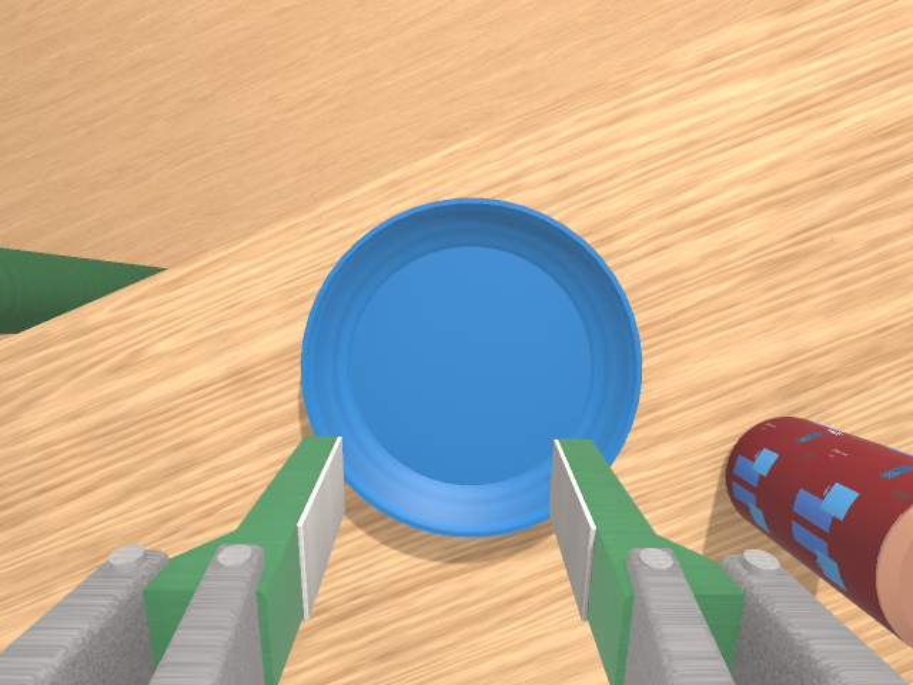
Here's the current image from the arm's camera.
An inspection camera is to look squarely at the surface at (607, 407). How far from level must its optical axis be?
56 degrees.
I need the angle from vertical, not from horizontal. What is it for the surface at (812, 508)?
0 degrees.
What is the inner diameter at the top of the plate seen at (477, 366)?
6.9 inches.
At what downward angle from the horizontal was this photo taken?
86 degrees.
